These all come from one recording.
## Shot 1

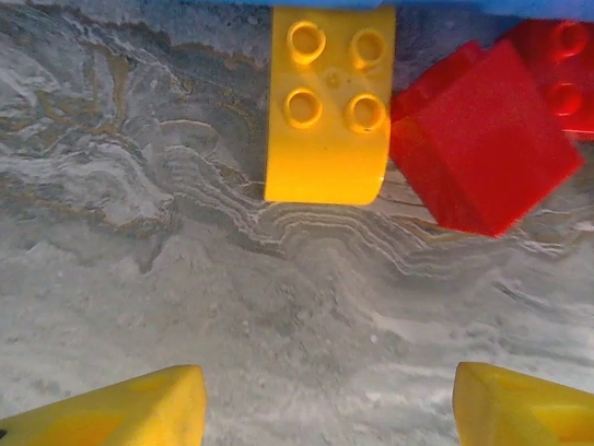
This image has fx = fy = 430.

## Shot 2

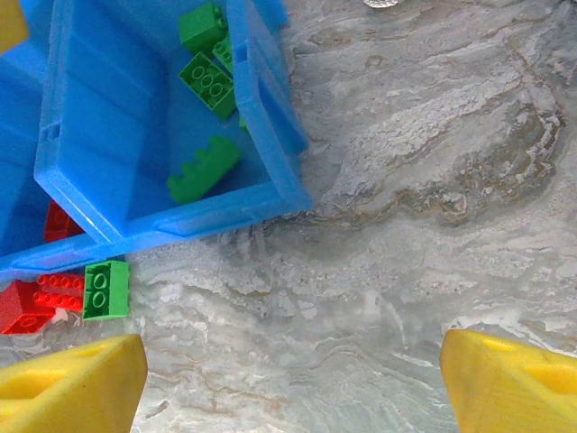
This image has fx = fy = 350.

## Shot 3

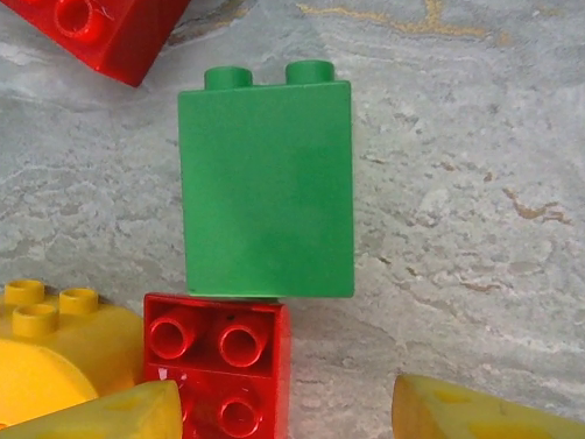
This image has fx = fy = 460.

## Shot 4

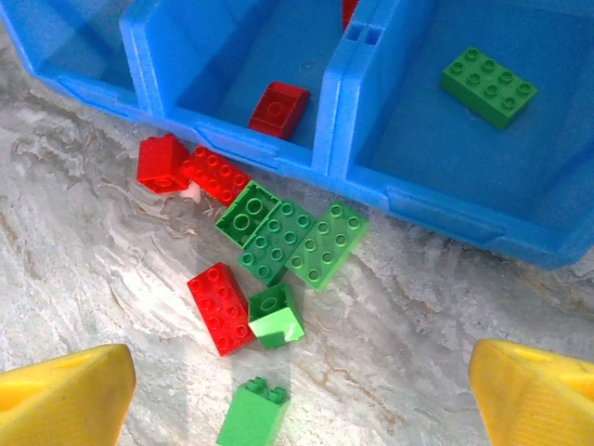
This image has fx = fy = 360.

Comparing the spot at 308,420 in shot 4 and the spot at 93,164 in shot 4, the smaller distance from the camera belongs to the spot at 308,420 in shot 4.
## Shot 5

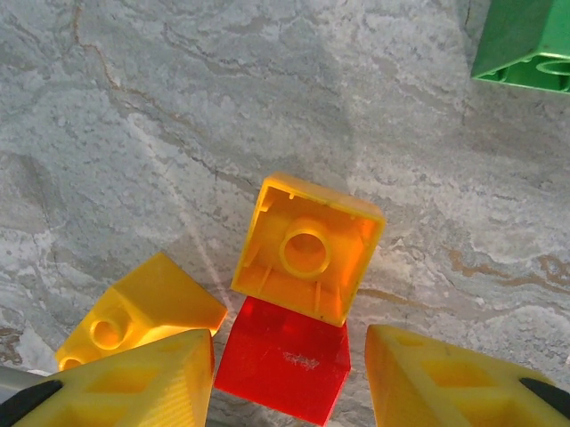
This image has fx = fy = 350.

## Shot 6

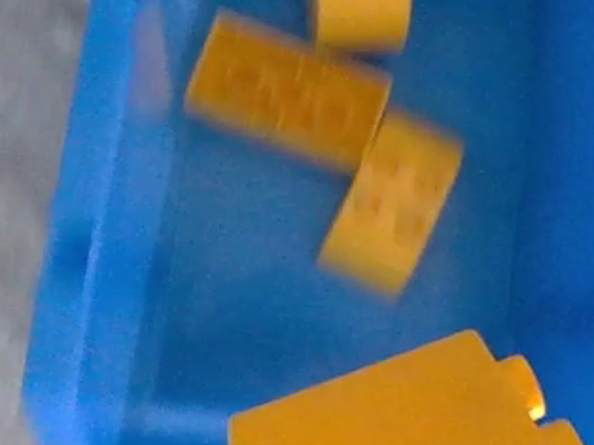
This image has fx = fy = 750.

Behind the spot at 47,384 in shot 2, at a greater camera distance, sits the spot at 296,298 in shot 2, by 19.2 cm.
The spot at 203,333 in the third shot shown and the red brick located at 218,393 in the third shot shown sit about 1.3 cm from each other.
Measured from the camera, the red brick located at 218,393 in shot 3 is 9.9 cm away.
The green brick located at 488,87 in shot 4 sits 27.3 cm from the camera.
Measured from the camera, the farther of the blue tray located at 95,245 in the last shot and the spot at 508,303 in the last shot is the spot at 508,303 in the last shot.
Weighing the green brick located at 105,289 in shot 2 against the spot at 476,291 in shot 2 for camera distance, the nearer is the spot at 476,291 in shot 2.
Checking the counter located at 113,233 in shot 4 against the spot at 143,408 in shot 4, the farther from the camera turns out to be the counter located at 113,233 in shot 4.
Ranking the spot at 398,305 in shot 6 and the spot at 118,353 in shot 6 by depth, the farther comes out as the spot at 398,305 in shot 6.
